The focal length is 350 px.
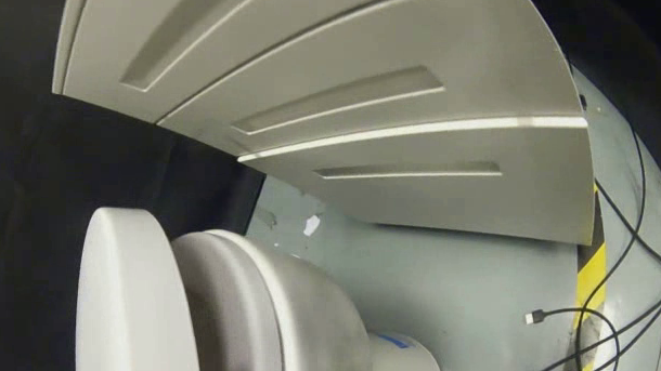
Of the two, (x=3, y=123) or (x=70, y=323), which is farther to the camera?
(x=70, y=323)

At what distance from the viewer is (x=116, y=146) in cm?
76.8

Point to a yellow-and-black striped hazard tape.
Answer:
(584,302)

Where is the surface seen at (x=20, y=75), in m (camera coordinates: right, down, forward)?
(-0.677, -0.380, 0.582)

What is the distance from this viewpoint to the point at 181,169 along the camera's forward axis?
90.6 centimetres

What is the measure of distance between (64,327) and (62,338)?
4.0cm

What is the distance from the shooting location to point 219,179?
39.28 inches

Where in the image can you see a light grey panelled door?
(313, 53)

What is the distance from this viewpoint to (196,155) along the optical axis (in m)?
0.937

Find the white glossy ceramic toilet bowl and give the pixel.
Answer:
(302, 334)

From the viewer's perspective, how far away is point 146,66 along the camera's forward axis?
0.242 meters

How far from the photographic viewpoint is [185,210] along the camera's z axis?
922 mm

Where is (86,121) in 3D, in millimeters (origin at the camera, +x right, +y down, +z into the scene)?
(-560, -217, 709)

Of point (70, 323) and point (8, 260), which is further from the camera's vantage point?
point (70, 323)

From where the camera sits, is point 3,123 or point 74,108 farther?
point 74,108

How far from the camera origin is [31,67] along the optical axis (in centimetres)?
60.3

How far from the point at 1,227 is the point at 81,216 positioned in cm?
20.9

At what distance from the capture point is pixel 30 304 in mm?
592

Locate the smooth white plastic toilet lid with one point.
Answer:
[131, 345]

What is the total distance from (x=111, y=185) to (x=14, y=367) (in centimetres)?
64.9

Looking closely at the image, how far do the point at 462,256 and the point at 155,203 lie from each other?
0.749 m

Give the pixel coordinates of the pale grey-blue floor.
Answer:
(443, 291)
